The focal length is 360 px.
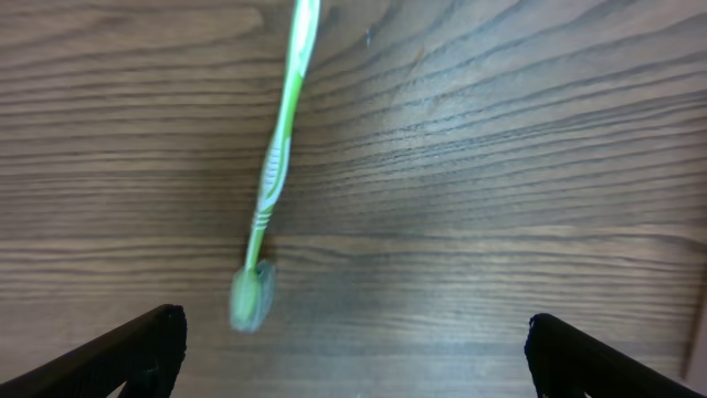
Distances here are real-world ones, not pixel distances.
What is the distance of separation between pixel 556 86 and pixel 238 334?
0.761 feet

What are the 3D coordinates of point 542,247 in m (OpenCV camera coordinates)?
(0.107, 0.027, 0.204)

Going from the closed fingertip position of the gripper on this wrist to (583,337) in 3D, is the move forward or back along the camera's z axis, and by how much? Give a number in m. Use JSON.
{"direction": "back", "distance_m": 0.019}

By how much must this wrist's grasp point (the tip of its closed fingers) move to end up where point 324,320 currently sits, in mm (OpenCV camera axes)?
(-18, 39, 124)

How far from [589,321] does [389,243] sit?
12.9cm

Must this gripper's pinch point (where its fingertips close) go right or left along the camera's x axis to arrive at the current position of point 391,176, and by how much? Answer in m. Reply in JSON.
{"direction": "right", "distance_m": 0.021}

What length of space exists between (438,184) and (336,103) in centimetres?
7.1

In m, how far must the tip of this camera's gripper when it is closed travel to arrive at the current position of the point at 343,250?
0.114

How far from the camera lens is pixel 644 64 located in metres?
0.181

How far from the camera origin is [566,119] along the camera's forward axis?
188 millimetres

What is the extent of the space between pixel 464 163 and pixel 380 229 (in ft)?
0.194

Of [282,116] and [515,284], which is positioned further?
[515,284]

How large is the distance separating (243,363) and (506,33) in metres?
0.245

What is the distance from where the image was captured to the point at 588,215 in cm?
19.9

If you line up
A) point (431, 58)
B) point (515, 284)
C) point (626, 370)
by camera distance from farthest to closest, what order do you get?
point (515, 284), point (431, 58), point (626, 370)

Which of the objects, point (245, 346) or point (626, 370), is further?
point (245, 346)

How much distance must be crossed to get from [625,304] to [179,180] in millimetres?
270

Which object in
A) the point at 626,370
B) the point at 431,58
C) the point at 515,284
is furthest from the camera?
the point at 515,284

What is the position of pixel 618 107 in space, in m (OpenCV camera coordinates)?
(0.138, -0.048, 0.186)

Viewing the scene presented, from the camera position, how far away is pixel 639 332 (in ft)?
0.698

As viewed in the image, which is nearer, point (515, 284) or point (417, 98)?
point (417, 98)

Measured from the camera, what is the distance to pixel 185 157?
7.93 inches

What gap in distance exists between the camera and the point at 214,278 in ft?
0.711

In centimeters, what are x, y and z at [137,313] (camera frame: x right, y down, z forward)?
(-13.7, 7.1, 22.4)

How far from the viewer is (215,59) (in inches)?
7.45

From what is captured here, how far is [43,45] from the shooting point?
7.55 inches

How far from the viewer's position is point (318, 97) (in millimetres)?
191
